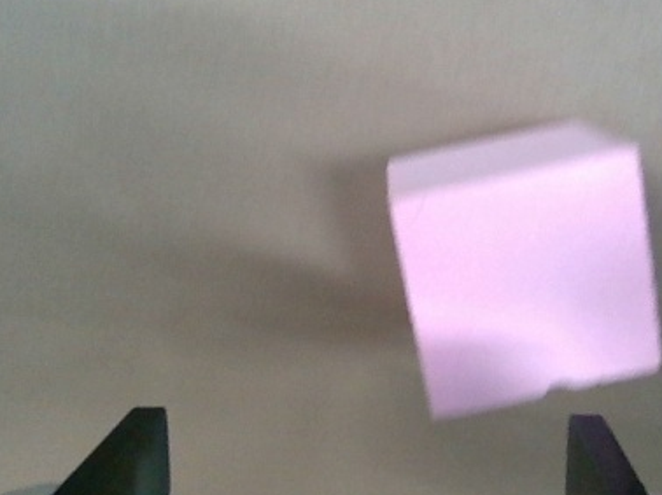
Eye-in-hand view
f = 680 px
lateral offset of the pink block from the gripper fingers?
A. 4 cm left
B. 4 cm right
B
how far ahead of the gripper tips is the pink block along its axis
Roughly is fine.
1 cm
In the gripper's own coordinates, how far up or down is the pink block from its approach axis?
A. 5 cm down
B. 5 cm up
B
